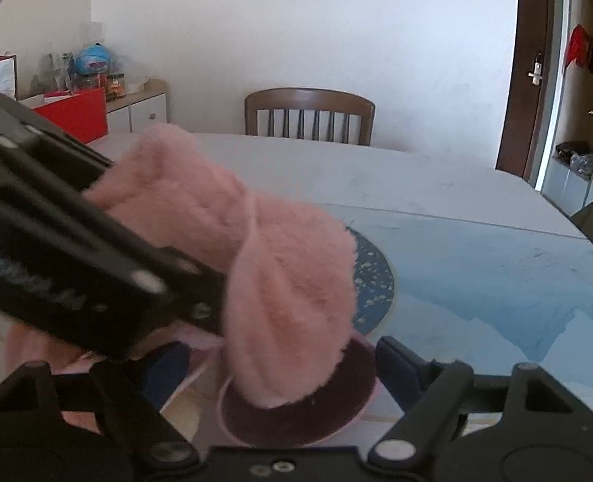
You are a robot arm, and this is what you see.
deeper of point (233, 13) and point (339, 296): Point (233, 13).
farther of point (167, 96) and point (193, 414): Point (167, 96).
point (43, 140) distance from point (193, 414): 15 cm.
sensor-to-point (138, 48) distance: 124 cm.
farther from camera (point (147, 47) vs point (43, 140)): Point (147, 47).
